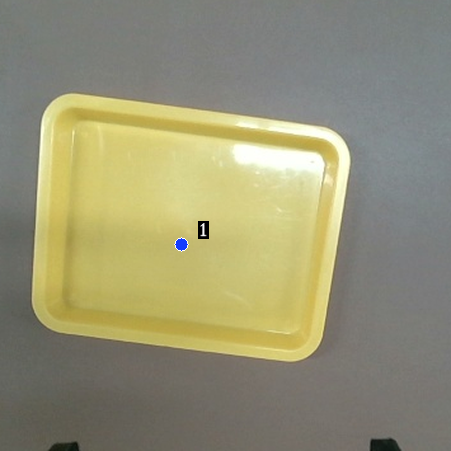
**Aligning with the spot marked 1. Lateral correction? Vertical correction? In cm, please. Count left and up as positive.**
(7.5, 4.2)

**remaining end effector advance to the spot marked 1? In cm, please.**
41.4

